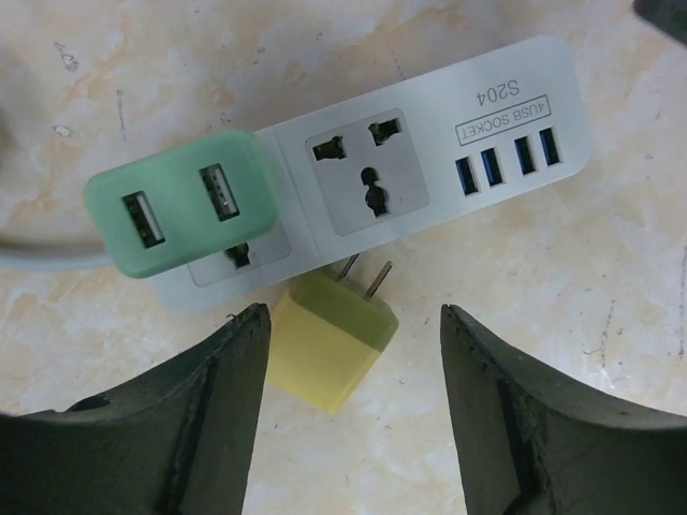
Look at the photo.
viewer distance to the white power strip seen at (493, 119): 15.3 cm.
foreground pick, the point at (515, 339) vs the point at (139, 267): The point at (139, 267).
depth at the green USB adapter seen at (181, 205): 10.4 cm.
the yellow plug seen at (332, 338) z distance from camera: 16.6 cm.
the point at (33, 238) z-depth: 17.5 cm.
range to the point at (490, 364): 9.5 cm.
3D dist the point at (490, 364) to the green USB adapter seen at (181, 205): 7.5 cm.
